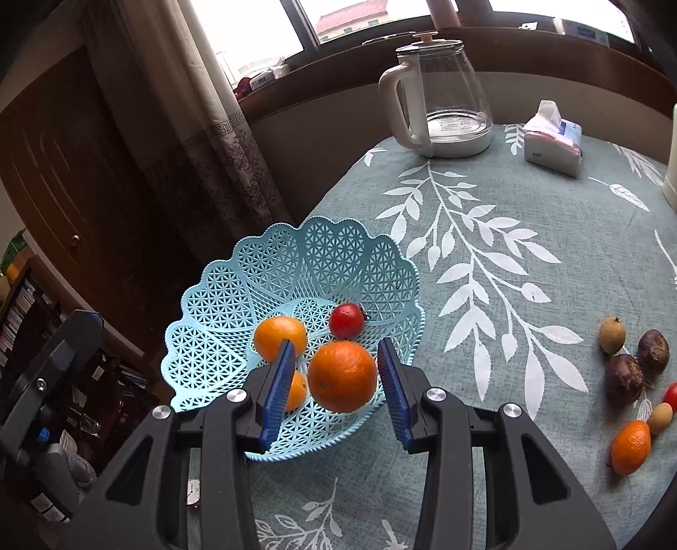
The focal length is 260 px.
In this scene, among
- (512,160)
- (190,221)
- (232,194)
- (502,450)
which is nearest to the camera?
(502,450)

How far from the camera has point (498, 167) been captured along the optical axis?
295 mm

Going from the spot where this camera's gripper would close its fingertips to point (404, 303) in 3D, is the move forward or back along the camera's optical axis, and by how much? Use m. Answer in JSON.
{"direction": "forward", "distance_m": 0.053}

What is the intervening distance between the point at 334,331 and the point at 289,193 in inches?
36.47

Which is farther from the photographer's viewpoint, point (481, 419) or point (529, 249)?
point (529, 249)

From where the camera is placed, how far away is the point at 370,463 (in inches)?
5.61

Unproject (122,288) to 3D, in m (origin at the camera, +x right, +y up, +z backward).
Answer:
(-1.348, -0.057, -1.229)

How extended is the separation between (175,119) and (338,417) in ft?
3.711

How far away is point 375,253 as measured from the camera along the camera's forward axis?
221mm

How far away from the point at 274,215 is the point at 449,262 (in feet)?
2.835

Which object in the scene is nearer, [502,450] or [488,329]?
[502,450]

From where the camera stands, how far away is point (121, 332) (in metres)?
1.264

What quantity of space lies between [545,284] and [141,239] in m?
1.764

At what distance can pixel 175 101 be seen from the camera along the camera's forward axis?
0.689 metres

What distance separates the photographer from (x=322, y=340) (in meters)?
0.219

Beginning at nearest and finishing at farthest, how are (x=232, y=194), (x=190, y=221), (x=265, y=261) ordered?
(x=265, y=261) → (x=232, y=194) → (x=190, y=221)

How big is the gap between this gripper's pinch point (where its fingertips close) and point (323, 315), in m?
0.110

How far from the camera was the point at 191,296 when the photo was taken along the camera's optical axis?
22.8cm

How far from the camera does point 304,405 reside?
0.577ft

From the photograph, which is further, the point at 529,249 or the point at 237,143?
the point at 237,143

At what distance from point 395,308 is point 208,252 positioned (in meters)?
1.520

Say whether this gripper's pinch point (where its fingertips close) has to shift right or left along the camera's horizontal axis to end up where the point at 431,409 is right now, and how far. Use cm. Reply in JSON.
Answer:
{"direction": "right", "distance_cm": 2.9}

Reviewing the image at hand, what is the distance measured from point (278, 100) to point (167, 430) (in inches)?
36.14

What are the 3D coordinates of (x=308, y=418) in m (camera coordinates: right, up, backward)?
(-0.020, -0.098, -0.164)

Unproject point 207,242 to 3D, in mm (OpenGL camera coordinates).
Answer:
(-759, 217, -1389)

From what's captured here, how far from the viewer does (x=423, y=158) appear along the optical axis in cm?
37.2

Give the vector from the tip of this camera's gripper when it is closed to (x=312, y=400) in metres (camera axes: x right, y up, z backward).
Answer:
(-0.019, -0.054, -0.050)
